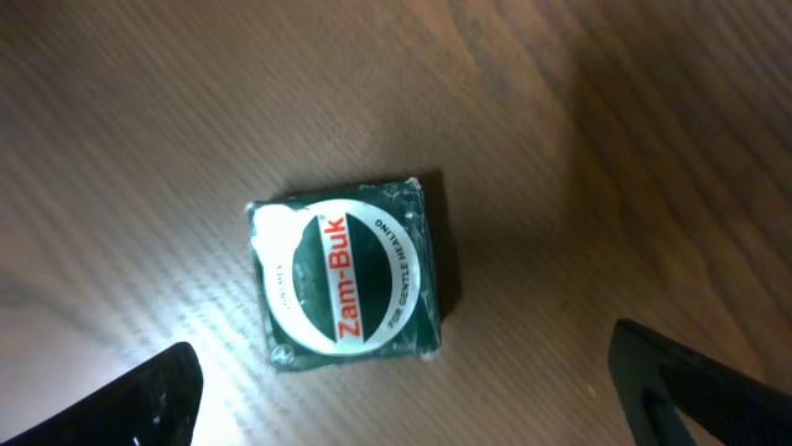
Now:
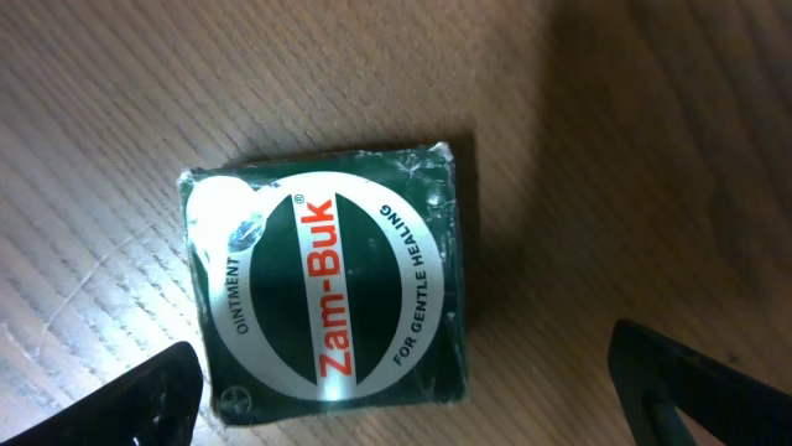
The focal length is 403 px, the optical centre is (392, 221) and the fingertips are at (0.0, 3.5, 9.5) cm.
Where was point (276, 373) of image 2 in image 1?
[309, 335]
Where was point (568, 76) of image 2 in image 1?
[507, 128]
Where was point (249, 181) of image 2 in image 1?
[291, 207]
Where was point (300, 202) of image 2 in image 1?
[323, 219]
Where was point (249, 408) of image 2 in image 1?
[292, 359]
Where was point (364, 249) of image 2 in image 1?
[365, 249]
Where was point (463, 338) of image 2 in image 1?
[435, 308]
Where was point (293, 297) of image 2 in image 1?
[320, 283]
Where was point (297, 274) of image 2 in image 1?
[322, 267]
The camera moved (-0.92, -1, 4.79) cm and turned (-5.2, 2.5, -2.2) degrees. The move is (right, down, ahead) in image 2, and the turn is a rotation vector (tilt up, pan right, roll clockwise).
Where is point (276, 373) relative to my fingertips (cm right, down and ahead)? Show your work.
In image 1: (309, 335)
Lens distortion: small
Without the rotation = (309, 335) rotated by (5.2, -2.5, 2.2) degrees = (289, 294)
Shift in y = 294 - 373 = -79 px
Pixels from centre = 294 - 221 = 73 px
Depth = (focal length × move down - pixels from centre × move ahead) / shift = (403 × (-1) - 73 × 4.79) / (-79) = (-403 - 349.67) / (-79) = -752.67 / (-79) = 9.5 cm
Right of the camera = (x - centre x) × depth / focal length = (276 - 392) × 9.5 / 403 = -2.7 cm
Down from the camera = (y - centre y) × depth / focal length = (373 - 221) × 9.5 / 403 = 3.6 cm
Offset = (right, down, depth) - fingertips = (-2.7, 3.6, 9.5) - (0.0, 3.5, 9.5) = (-2.7, 0.1, 0.0) cm
Between the fingers? maybe
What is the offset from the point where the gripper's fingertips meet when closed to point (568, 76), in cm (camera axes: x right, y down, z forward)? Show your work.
In image 1: (507, 128)
Lens distortion: small
Without the rotation = (507, 128) rotated by (5.2, -2.5, 2.2) degrees = (495, 94)
Shift in x = 495 - 568 = -73 px
Pixels from centre = 495 - 392 = 103 px
Depth = (focal length × move right - pixels from centre × move ahead) / shift = (403 × (-0.92) - 103 × 4.79) / (-73) = (-370.76 - 493.37) / (-73) = -864.13 / (-73) = 11.8 cm
Right of the camera = (x - centre x) × depth / focal length = (568 - 392) × 11.8 / 403 = 5.2 cm
Down from the camera = (y - centre y) × depth / focal length = (76 - 221) × 11.8 / 403 = -4.2 cm
Offset = (right, down, depth) - fingertips = (5.2, -4.2, 11.8) - (0.0, 3.5, 9.5) = (5.2, -7.7, 2.3) cm
Between the fingers? no
